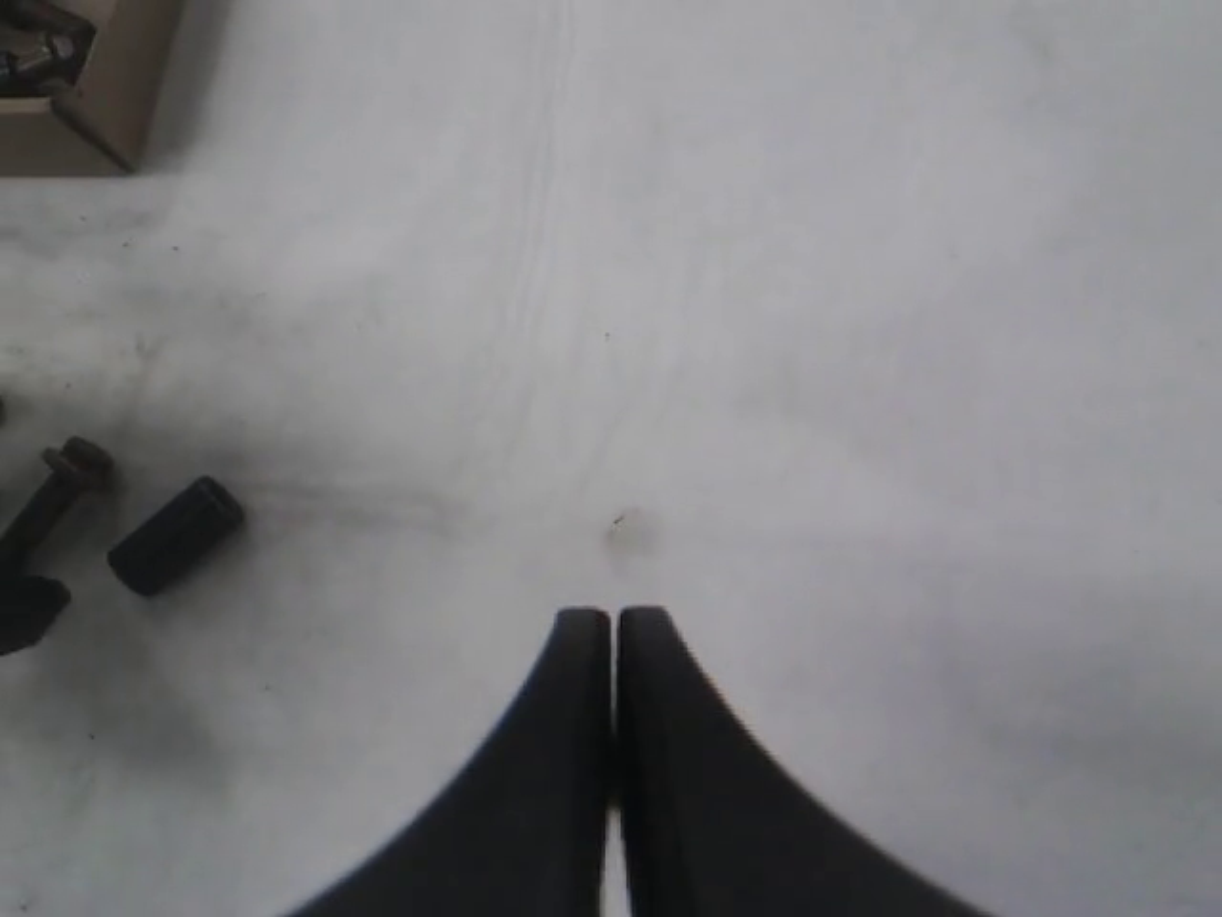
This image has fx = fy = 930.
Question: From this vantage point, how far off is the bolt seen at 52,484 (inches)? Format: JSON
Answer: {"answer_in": 11.1}

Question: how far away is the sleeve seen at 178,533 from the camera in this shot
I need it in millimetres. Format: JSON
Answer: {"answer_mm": 270}

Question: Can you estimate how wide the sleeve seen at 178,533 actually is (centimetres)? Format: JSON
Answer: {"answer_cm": 1.9}

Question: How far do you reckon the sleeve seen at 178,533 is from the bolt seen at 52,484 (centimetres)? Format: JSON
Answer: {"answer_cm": 4.7}

